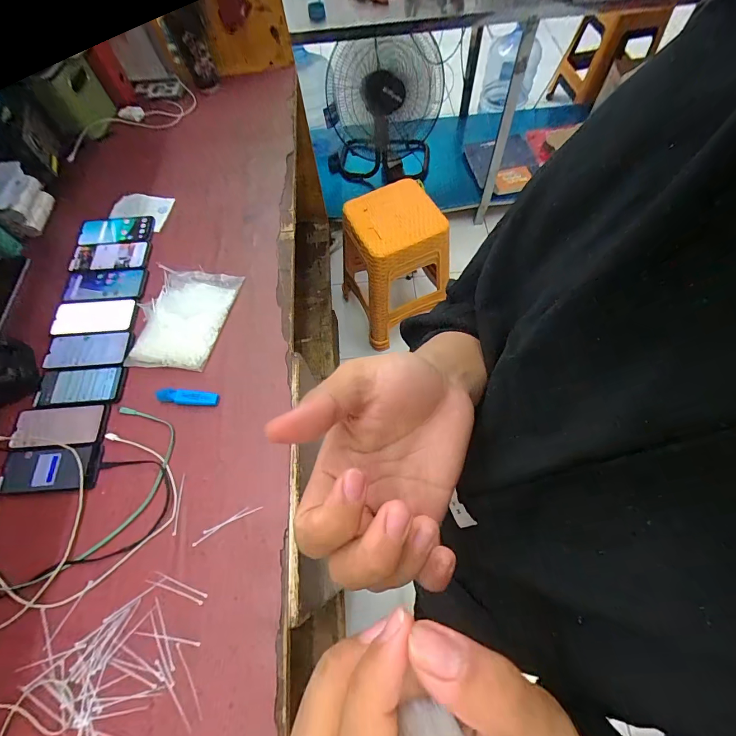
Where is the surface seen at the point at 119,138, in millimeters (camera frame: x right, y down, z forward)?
(-730, -672, 1081)

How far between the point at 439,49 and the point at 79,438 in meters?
2.141

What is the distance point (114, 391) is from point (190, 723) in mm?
526

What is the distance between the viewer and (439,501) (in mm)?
196

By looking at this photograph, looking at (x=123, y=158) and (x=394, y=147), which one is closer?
(x=123, y=158)

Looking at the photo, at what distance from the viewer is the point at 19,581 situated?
55.9 centimetres

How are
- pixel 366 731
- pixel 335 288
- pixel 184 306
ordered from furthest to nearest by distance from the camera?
pixel 335 288 > pixel 184 306 > pixel 366 731

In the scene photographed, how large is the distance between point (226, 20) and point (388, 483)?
142.9 centimetres

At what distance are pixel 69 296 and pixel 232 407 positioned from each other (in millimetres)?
472

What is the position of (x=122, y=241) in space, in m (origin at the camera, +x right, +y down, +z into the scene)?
(-0.569, -0.293, 0.855)

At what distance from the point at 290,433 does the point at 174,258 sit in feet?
2.759

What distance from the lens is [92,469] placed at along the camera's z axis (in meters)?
0.629

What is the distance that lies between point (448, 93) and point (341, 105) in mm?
559

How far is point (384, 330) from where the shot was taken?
4.866 feet

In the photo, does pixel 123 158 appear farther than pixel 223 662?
Yes

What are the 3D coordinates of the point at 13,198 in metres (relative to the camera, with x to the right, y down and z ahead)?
(-0.844, -0.404, 0.877)

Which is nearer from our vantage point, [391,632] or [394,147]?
[391,632]

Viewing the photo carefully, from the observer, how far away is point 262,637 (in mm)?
520

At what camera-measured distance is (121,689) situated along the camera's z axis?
499mm

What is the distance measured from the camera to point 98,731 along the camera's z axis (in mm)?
480

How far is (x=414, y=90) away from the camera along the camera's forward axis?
1.612m

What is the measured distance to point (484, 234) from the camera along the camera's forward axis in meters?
1.860

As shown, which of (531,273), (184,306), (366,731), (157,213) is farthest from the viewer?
(157,213)
